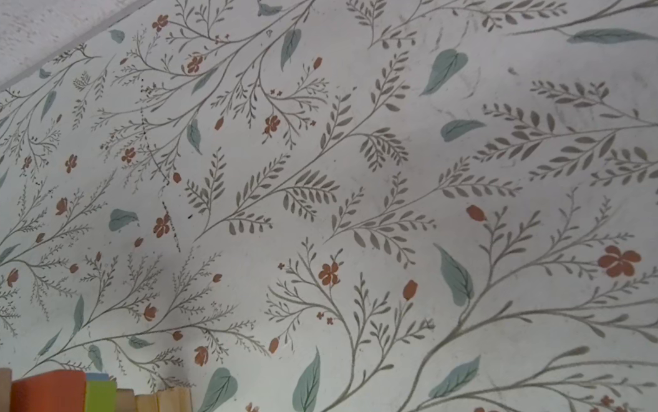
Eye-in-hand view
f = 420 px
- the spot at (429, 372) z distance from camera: 20.3 cm
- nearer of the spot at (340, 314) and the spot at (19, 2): The spot at (340, 314)
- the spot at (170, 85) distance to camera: 35.8 cm
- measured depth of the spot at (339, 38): 30.1 cm
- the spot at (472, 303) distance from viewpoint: 20.7 cm
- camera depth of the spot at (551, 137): 22.2 cm
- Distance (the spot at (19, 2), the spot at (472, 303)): 53.1 cm
